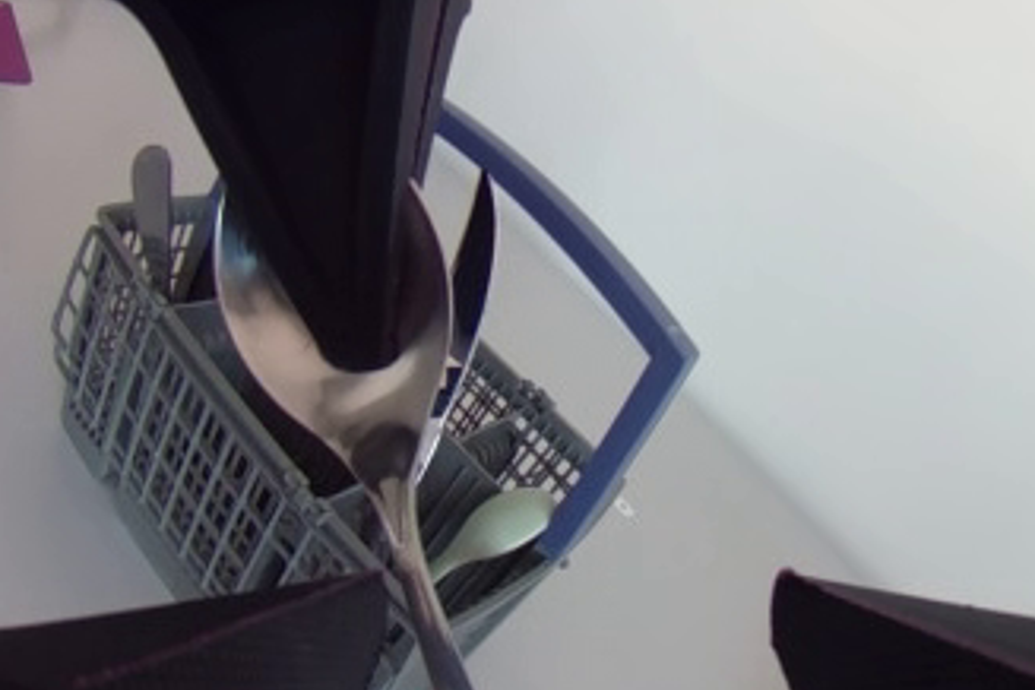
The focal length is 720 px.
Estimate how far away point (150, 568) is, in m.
0.269
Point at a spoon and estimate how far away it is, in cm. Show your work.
Pixel: (508, 520)
Edges: (449, 544), (555, 502)
Size in the image = sqrt((555 - 449)^2 + (544 - 502)^2) = 114 px
Actual size: about 4.2 cm
Distance from the camera = focal length * actual size / size in the image = 720 * 4.2 / 114 = 26.5 cm
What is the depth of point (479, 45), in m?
0.891
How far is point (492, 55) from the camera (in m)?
0.882
